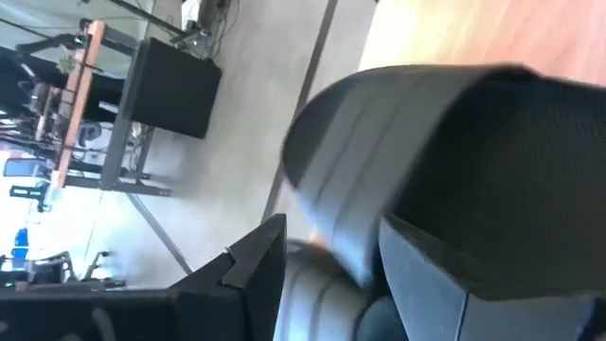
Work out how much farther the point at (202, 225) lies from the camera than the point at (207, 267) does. Around 2.39 m deeper.
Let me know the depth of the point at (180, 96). I'd say 2.49 m.
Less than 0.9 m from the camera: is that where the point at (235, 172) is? nope
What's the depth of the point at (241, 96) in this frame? Around 2.51 m.
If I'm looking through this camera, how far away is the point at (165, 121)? 2.45 m.
